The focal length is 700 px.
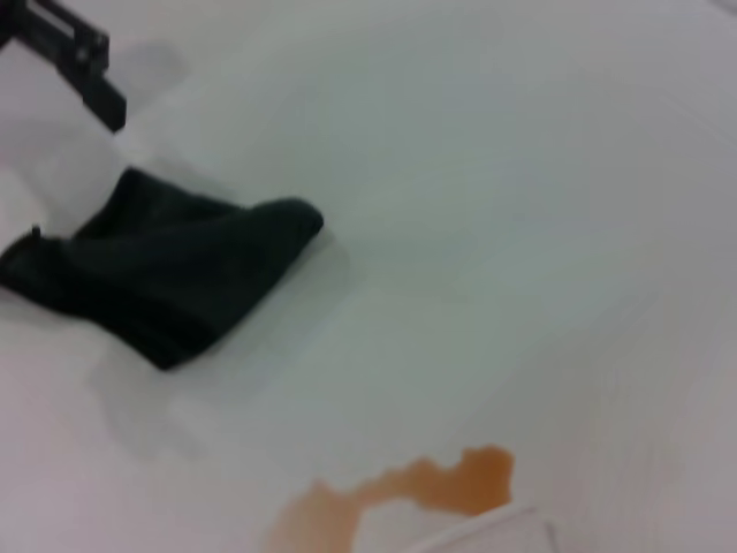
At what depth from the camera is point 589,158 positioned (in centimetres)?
38.3

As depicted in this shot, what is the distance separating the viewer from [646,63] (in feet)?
1.396

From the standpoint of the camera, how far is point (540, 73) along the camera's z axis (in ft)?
1.390

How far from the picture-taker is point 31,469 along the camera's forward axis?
0.946 ft

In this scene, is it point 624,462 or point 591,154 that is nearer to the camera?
point 624,462

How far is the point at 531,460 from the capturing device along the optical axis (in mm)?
288

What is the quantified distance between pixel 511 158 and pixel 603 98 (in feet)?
0.243

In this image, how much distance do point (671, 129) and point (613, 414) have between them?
0.182 meters

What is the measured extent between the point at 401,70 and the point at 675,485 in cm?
27.6

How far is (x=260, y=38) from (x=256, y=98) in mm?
56

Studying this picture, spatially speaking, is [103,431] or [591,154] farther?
[591,154]

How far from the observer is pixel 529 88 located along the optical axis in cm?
41.6

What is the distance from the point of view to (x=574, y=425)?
0.296 meters

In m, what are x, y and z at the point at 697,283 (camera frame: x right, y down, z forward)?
(0.153, 0.003, 0.335)

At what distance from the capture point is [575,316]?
0.326m

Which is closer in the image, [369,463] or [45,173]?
[369,463]

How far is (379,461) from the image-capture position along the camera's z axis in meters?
0.288

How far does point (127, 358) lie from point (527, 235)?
0.661ft

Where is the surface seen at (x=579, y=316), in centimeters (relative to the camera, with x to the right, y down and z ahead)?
(9.5, 1.8, 32.6)

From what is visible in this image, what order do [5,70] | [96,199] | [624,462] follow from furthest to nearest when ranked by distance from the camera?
[5,70]
[96,199]
[624,462]

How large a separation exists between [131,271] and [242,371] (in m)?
0.069

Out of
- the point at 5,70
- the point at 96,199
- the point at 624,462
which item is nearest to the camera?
the point at 624,462

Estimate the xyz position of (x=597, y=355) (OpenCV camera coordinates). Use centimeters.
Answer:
(9.9, 3.5, 31.5)
